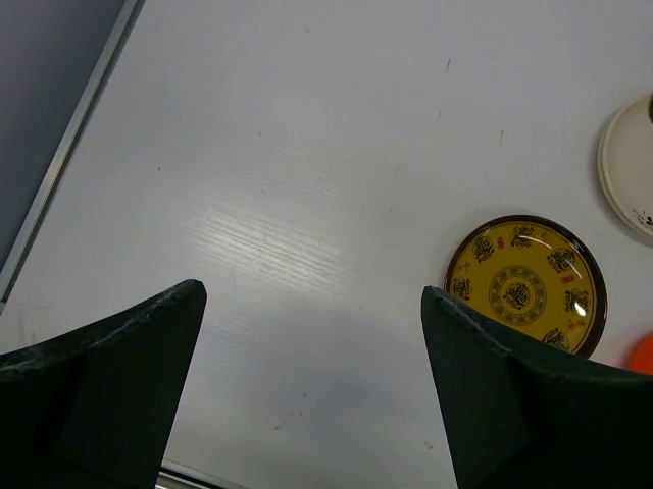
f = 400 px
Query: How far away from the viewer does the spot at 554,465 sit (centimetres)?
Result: 6.6
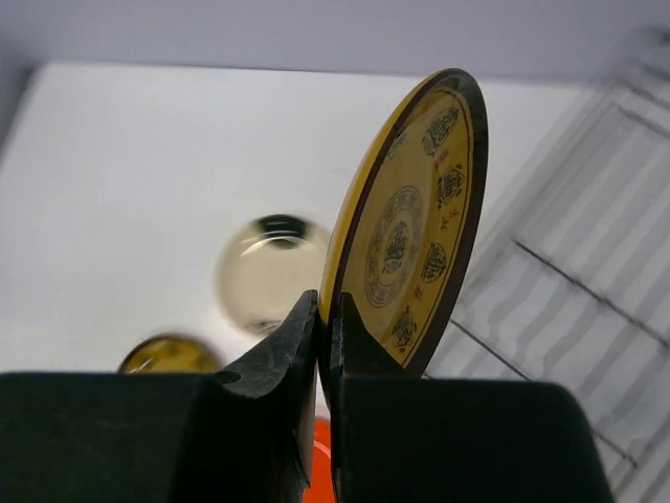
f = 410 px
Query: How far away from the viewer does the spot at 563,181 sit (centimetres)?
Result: 45.5
